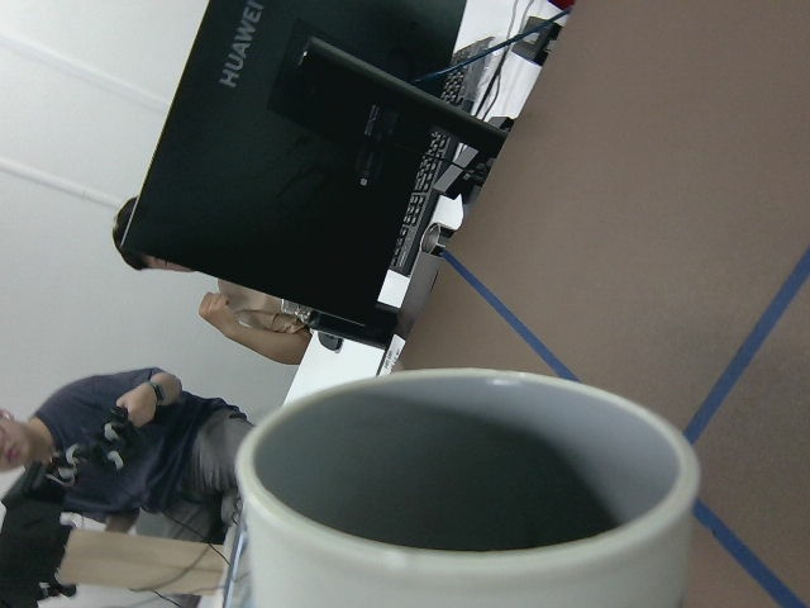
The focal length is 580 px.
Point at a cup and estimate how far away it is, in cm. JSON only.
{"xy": [425, 488], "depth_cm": 14.9}
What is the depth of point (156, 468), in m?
1.782
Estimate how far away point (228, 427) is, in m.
1.807
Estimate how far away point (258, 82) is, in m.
0.700
